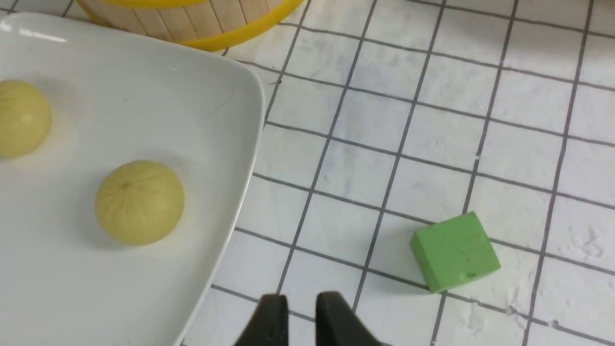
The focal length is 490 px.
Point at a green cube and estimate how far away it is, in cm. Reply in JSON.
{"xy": [455, 254], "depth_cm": 26.9}
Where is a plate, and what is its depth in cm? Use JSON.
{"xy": [60, 304], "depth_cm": 32.6}
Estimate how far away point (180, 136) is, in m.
0.353
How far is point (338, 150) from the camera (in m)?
0.339
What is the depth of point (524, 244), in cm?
30.0
